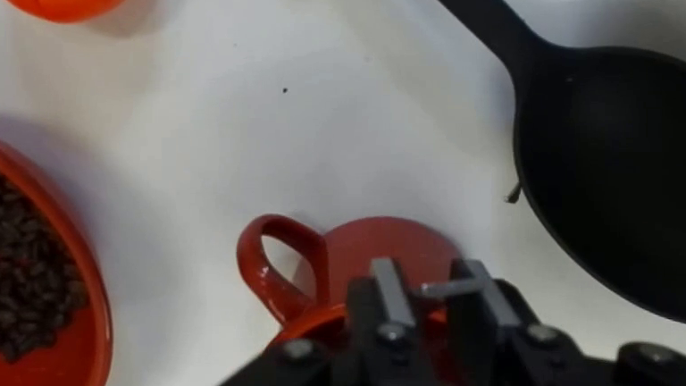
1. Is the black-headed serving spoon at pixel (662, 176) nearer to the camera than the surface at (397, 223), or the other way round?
the black-headed serving spoon at pixel (662, 176)
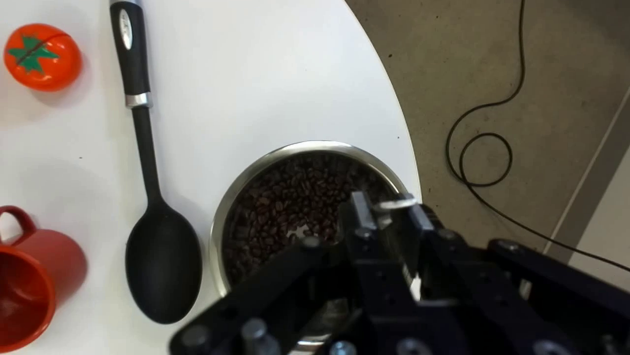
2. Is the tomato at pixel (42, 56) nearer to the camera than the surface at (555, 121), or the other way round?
the tomato at pixel (42, 56)
